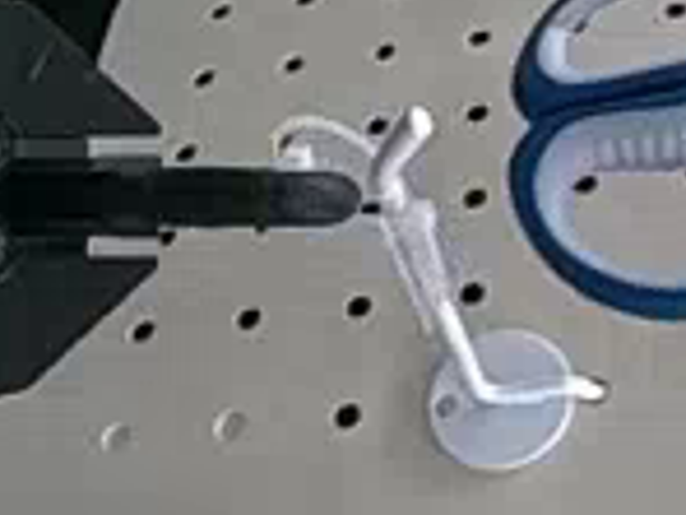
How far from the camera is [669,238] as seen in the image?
23.5 cm

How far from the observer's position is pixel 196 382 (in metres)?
0.262

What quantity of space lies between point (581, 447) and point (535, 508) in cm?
1.6

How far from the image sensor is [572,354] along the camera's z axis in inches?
9.01

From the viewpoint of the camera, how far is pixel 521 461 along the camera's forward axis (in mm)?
217

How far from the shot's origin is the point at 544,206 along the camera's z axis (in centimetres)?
14.6

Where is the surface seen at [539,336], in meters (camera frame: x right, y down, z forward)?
(0.047, 0.019, 0.234)

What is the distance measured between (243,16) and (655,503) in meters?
0.206

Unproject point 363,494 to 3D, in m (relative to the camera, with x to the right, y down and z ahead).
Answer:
(0.006, 0.052, 0.230)

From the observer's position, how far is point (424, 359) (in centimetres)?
24.2

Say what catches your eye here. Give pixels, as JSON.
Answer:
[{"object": "hook", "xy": [461, 345]}]

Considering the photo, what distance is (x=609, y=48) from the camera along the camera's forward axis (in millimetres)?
274

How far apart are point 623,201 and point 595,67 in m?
0.048

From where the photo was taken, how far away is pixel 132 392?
0.268 metres
